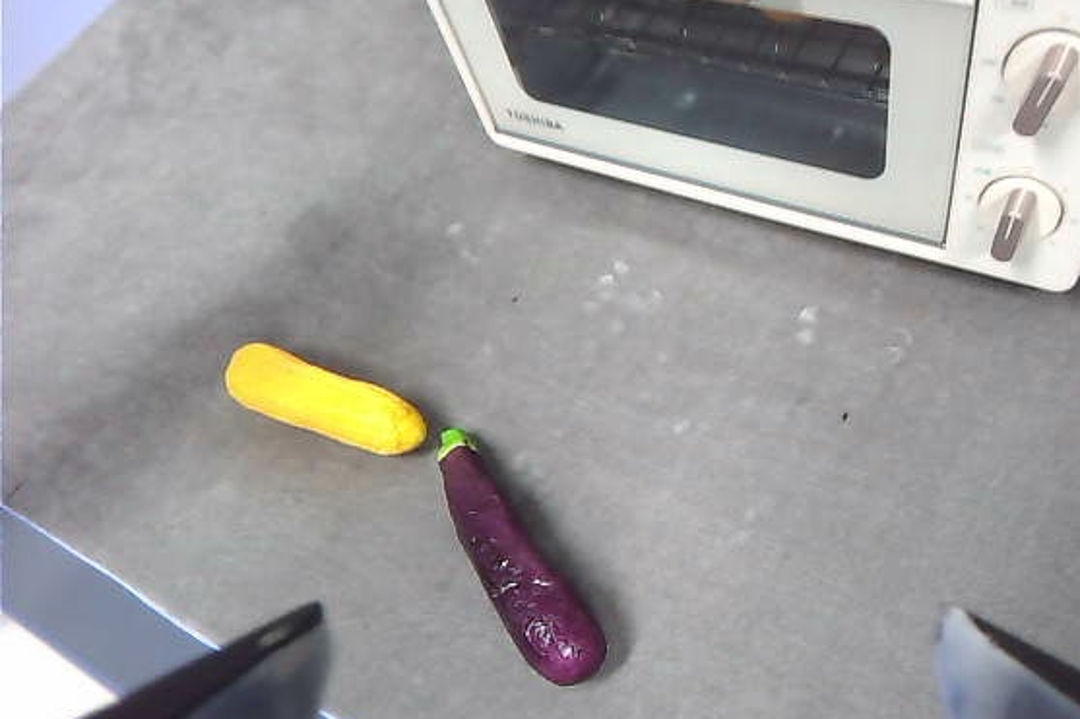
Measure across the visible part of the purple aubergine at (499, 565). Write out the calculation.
Real size ≈ 3.1 cm
Opposite edges: (480, 579), (533, 542)
Apparent size = √((533 − 480)² + (579 − 542)²) = 65 px
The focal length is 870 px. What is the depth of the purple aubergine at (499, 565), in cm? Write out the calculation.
Depth = focal length × real size ÷ apparent size = 870 × 3.1 ÷ 65 = 41.5 cm
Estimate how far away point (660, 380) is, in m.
0.491
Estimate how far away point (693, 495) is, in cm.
45.4
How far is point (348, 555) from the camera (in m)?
0.479
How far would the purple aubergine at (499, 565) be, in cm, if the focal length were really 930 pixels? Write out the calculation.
Depth = focal length × real size ÷ apparent size = 930 × 3.1 ÷ 65 = 44.4 cm
